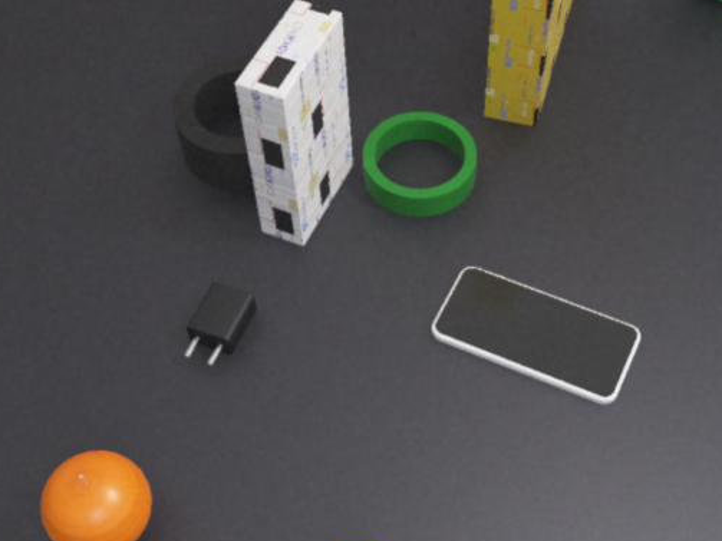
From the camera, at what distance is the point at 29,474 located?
0.824 meters

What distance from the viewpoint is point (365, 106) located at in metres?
1.018

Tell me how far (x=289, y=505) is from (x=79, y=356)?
8.11 inches

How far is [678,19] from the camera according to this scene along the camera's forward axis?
106.9 cm

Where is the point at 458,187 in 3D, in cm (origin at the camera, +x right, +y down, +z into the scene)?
(7.9, -6.8, 93.1)

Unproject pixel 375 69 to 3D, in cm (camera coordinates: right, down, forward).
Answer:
(1.3, -18.2, 104.4)

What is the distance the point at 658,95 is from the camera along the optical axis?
39.90 inches

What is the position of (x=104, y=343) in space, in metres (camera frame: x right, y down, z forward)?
(-0.196, 0.056, 0.885)

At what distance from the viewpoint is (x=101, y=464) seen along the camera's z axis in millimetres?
756

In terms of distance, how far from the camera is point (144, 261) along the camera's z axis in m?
0.929

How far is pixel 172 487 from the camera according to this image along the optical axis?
81.3 centimetres

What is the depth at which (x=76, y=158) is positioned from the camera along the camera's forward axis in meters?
0.995

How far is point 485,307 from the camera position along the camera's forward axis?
879mm
